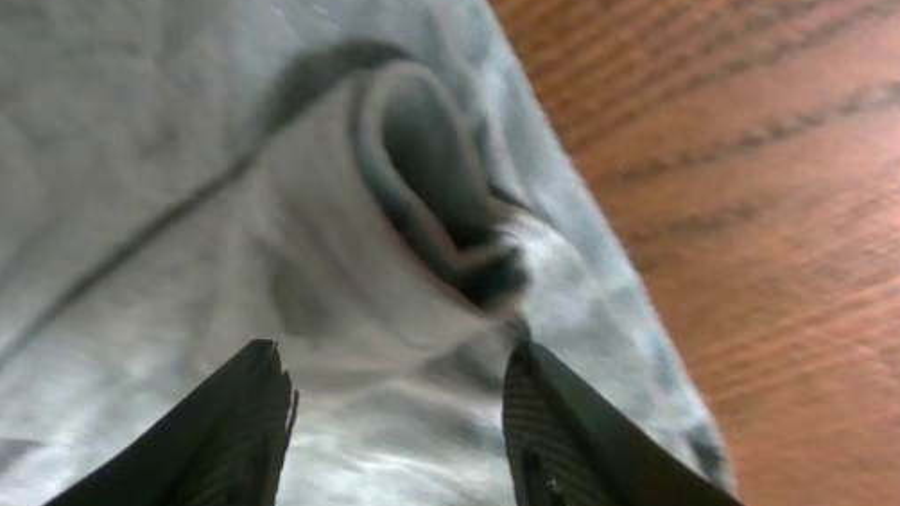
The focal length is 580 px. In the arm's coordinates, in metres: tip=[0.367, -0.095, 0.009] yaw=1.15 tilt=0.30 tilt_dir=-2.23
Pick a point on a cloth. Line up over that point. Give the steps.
Cloth: pixel (190, 139)
Spot straight below the gripper: (422, 387)
Offset right in the picture ≈ -0.041 m
Offset up in the picture ≈ 0.047 m
Picture right, in the arm's axes = (cos(yaw), sin(yaw)) = (cos(1.15), sin(1.15)) = (0.408, 0.913)
Picture up, in the arm's axes = (-sin(yaw), cos(yaw)) = (-0.913, 0.408)
Move = offset right * picture right + offset up * picture up = -0.041 * (0.408, 0.913) + 0.047 * (-0.913, 0.408) = (-0.060, -0.018) m
Target = tip + move = (0.367, -0.095) + (-0.060, -0.018) = (0.307, -0.113) m
Distance to move = sqrt((-0.060)^2 + (-0.018)^2) = 0.063 m
Already lined up (within 0.02 m)? 0.063 >= 0.02, so no
